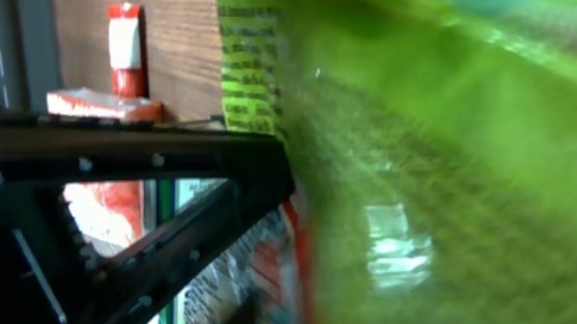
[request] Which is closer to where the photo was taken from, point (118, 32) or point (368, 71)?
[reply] Point (368, 71)
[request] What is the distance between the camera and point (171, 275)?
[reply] ~11.5 cm
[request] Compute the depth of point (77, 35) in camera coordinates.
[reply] ~38.0 cm
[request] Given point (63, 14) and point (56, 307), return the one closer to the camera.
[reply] Point (56, 307)
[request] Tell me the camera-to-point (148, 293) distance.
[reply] ~11.3 cm
